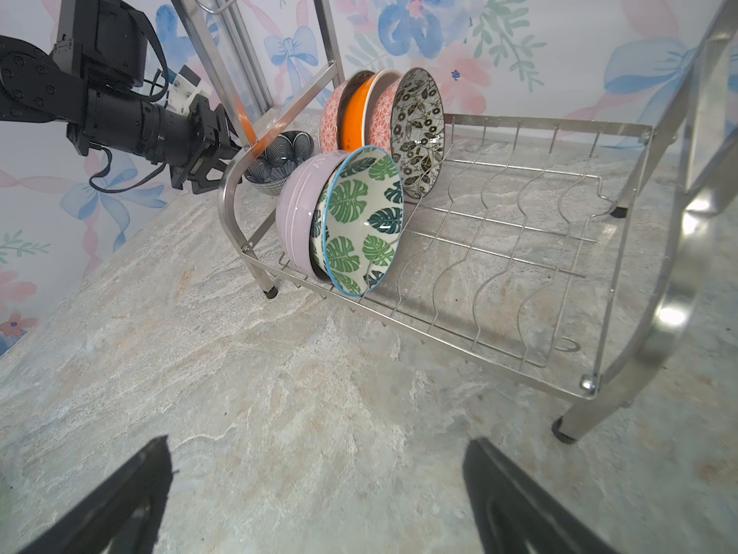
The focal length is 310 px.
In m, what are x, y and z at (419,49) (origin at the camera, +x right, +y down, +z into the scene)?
(0.070, -0.314, 0.476)

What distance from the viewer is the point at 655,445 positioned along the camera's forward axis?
255 mm

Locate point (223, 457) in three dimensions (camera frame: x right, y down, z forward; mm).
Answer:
(-141, 163, 280)

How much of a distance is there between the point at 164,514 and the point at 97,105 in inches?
14.54

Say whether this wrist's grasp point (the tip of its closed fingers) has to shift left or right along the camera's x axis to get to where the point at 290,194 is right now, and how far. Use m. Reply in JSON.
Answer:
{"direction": "left", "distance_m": 0.050}

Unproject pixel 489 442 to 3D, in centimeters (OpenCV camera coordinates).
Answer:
(3.2, 4.3, 9.2)

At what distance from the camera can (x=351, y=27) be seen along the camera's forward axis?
0.503 metres

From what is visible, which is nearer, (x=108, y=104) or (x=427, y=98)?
(x=108, y=104)

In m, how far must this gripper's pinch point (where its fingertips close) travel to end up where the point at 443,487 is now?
0.201

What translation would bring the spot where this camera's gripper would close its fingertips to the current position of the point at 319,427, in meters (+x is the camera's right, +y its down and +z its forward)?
(-0.031, 0.081, 0.192)

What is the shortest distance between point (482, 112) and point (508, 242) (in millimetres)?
231

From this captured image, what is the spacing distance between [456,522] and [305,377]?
0.540 feet

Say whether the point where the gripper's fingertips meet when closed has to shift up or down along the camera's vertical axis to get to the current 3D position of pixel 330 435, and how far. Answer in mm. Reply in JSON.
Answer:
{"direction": "down", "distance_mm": 85}

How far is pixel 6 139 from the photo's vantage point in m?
0.373

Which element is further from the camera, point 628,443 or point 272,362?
point 272,362

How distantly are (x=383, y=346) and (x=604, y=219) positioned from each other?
0.262 meters

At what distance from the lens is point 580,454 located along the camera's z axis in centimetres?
25.6

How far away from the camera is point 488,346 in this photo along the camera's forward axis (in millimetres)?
308

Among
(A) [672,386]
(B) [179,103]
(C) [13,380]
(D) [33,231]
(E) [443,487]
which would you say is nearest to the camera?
(E) [443,487]

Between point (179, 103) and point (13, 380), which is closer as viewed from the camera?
point (179, 103)

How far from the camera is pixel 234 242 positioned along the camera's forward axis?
30.4 cm

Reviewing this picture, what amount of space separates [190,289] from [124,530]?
0.399m

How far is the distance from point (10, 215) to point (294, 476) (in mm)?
577

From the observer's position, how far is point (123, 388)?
0.336 m

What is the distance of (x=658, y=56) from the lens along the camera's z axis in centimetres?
37.4

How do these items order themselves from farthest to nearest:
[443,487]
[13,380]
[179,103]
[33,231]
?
1. [33,231]
2. [13,380]
3. [179,103]
4. [443,487]

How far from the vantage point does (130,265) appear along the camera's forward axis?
1.514ft
